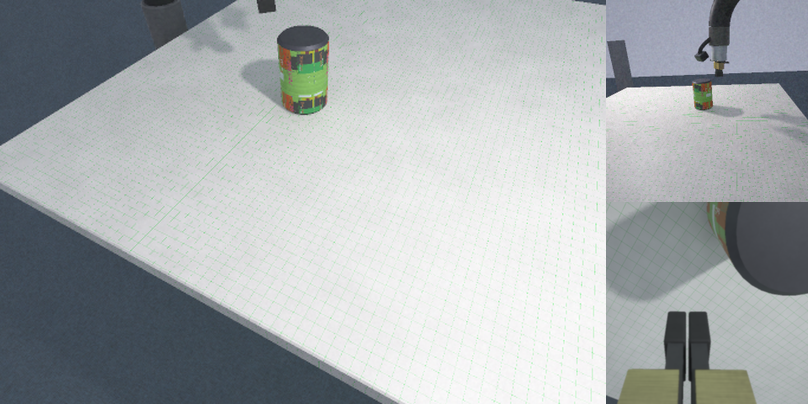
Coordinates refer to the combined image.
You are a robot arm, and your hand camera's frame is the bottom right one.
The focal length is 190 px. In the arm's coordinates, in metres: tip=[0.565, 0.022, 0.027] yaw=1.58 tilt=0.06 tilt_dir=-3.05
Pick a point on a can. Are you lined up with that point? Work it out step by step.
Can: at (791, 242)
Going straight down, the gripper lands at: (688, 254)
Gap right in the image ≈ 0.044 m
Gap up in the image ≈ 0.038 m
Image right, in the arm's axes = (cos(yaw), sin(yaw)) = (cos(1.58), sin(1.58)) = (-0.009, 1.000)
Image up, in the arm's axes = (-sin(yaw), cos(yaw)) = (-1.000, -0.009)
Move = gap right × image right + gap up × image up = 0.044 × (-0.009, 1.000) + 0.038 × (-1.000, -0.009) = (-0.038, 0.044) m
New position = tip + move = (0.565, 0.022) + (-0.038, 0.044) = (0.527, 0.066) m
Distance to move = √((-0.038)² + 0.044²) = 0.058 m
Lined up (within 0.02 m)? 0.058 ≥ 0.02, so no
